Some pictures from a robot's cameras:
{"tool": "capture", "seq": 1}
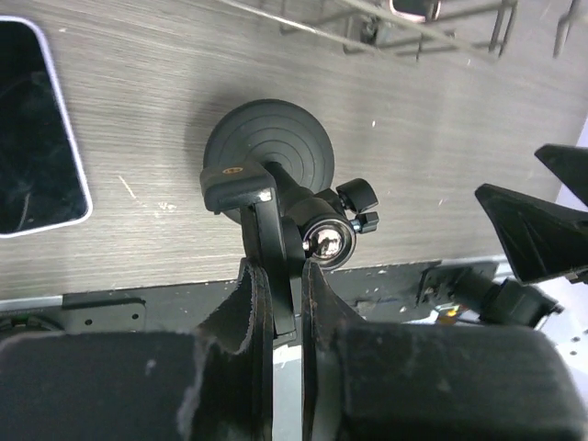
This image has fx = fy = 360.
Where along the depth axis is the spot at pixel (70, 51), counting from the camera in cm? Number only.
26.7

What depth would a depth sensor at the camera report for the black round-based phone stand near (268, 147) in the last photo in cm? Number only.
28.7

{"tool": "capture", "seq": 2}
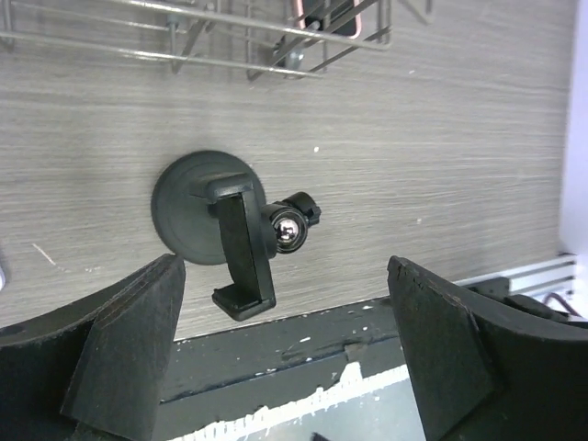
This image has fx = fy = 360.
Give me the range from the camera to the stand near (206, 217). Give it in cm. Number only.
34.0

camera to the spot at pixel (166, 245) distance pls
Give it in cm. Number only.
33.4

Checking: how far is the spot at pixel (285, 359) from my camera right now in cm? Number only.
41.8

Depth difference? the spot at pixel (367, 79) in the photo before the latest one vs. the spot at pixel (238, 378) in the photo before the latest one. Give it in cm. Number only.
35.5

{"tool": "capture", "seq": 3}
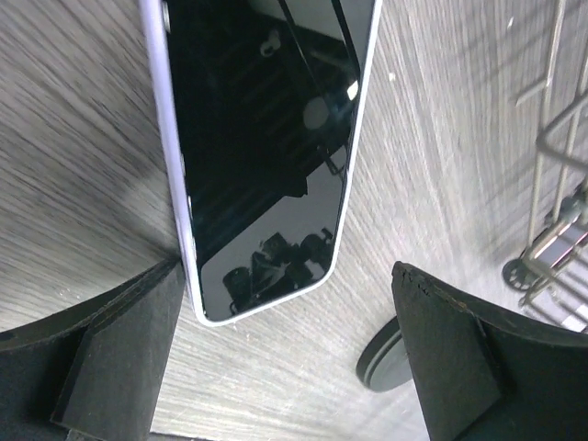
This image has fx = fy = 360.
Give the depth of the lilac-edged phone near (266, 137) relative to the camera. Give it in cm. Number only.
12.7

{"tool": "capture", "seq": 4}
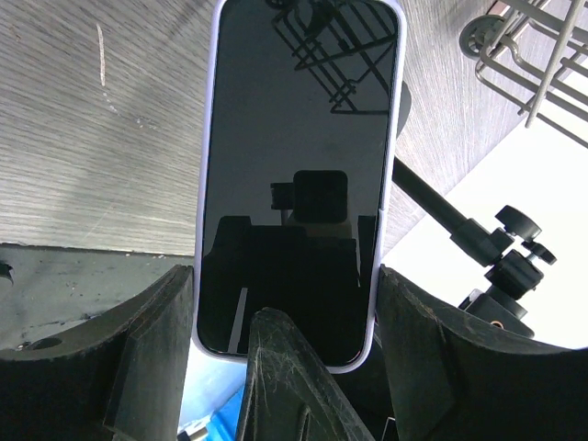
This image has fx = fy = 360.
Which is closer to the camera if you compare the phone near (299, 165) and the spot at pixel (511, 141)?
phone near (299, 165)

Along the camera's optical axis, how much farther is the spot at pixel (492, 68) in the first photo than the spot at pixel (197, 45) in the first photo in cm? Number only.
19.3

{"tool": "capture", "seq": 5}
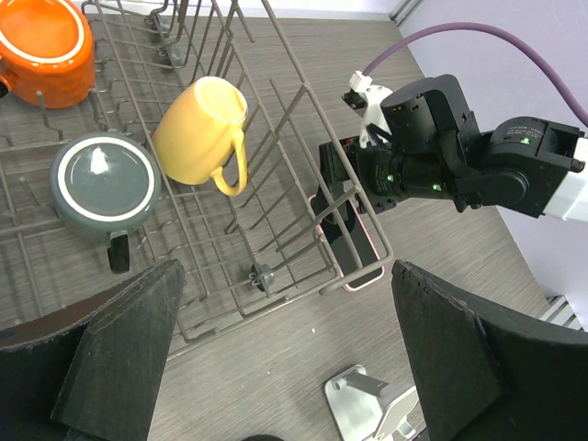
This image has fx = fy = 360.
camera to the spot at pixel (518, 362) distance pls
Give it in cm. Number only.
6.7

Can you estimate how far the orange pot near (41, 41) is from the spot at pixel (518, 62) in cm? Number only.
76.5

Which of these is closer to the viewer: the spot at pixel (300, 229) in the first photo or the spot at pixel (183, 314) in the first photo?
spot at pixel (300, 229) in the first photo

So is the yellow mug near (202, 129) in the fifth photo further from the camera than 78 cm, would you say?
No

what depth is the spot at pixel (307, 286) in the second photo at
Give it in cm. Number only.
42.1

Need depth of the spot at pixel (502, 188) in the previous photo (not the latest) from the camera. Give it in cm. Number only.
79.2

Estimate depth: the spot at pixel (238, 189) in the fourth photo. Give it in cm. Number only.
13.3

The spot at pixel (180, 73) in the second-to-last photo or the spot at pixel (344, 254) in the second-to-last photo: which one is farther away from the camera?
spot at pixel (180, 73) in the second-to-last photo

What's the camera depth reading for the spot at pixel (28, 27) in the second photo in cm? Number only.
27.9

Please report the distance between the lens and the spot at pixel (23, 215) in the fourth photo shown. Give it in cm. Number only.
16.2

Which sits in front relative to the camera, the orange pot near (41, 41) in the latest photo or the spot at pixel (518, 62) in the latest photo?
orange pot near (41, 41) in the latest photo

